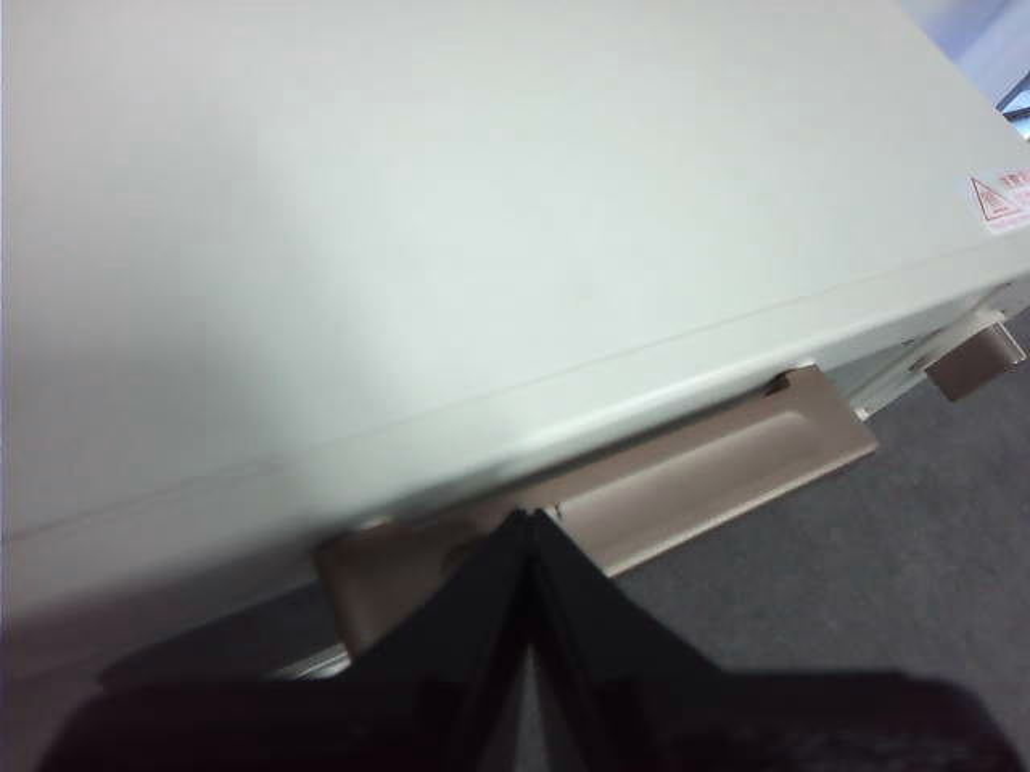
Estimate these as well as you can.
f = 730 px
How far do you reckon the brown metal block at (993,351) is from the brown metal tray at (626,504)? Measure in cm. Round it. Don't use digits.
eighteen centimetres
